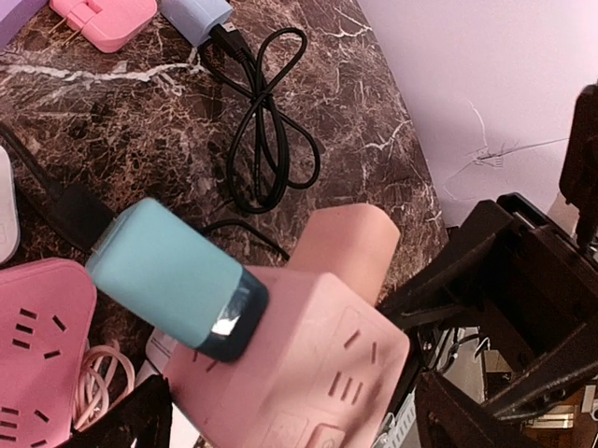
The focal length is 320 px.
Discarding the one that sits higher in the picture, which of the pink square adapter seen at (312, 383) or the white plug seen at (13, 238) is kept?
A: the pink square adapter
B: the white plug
A

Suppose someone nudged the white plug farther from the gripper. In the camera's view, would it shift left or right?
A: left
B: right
A

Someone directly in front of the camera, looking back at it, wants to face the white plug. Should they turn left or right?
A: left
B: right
B

